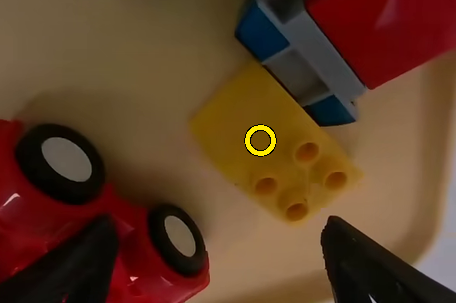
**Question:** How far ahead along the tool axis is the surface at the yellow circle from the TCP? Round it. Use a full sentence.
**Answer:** To be level with the surface at the yellow circle, the gripper must still advance 1 centimetre.

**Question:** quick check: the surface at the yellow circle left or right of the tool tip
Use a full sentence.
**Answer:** To center on the surface at the yellow circle, the arm must translate right.

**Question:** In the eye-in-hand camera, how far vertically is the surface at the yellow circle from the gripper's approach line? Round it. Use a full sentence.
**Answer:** On the wrist cam picture, the surface at the yellow circle is away from where the fingers aim, vertically, by 3 centimetres up.

